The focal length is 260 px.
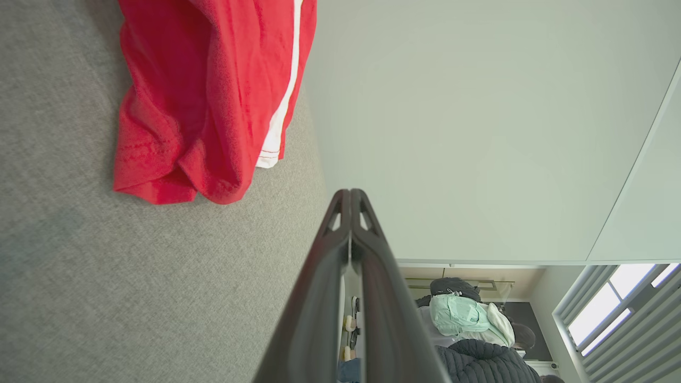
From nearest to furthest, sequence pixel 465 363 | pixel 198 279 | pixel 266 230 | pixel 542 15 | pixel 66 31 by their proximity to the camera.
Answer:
pixel 66 31 < pixel 198 279 < pixel 266 230 < pixel 542 15 < pixel 465 363

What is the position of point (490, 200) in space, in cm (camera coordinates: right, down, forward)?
(46.3, 4.9, 79.6)

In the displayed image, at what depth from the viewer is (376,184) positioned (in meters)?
0.834

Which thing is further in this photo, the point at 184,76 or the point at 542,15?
the point at 542,15

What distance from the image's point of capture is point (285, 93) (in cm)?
18.6

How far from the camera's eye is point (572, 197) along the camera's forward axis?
2.438ft

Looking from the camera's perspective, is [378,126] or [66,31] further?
[378,126]

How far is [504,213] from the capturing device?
813 mm

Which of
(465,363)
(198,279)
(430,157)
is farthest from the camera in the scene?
(465,363)

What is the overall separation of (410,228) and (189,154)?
2.829ft

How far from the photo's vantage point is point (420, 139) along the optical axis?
0.727 metres

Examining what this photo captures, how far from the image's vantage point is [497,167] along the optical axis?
0.735 metres

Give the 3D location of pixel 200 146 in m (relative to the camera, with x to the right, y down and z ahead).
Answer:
(-0.070, -0.019, 0.131)

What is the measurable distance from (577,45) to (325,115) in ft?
1.977

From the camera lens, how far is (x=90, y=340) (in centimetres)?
11.4

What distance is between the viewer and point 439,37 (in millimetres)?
585

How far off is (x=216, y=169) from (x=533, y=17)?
2.327 ft

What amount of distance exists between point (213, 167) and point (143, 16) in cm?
7.5

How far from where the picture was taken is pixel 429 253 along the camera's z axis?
38.02 inches

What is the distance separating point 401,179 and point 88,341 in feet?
2.510

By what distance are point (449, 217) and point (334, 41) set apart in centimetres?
63.1

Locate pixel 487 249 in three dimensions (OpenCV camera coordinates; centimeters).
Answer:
(51.7, 23.1, 91.0)

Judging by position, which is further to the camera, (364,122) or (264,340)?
(364,122)
